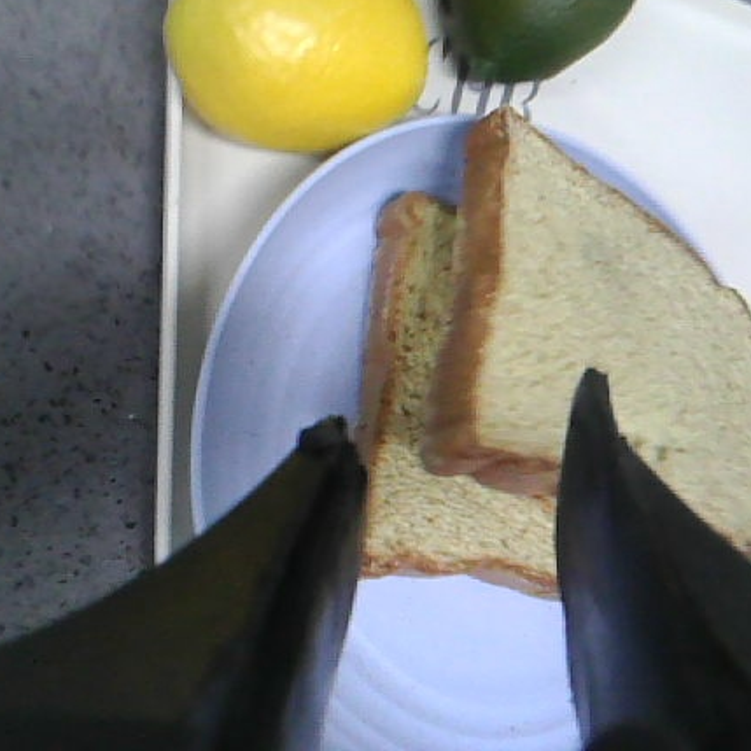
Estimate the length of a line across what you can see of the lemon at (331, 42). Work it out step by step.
True size ≈ 7.1 cm
Opposite edges: (165, 42), (426, 42)
Size in pixels = 426 - 165 = 261 px
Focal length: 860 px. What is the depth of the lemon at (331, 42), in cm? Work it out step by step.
Depth = focal length · true size / size in pixels = 860 · 7.1 / 261 = 23.4 cm
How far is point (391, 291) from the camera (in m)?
0.254
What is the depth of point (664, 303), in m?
0.275
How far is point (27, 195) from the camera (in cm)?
23.0
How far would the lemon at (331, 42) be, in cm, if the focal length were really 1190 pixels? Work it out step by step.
Depth = focal length · true size / size in pixels = 1190 · 7.1 / 261 = 32.4 cm
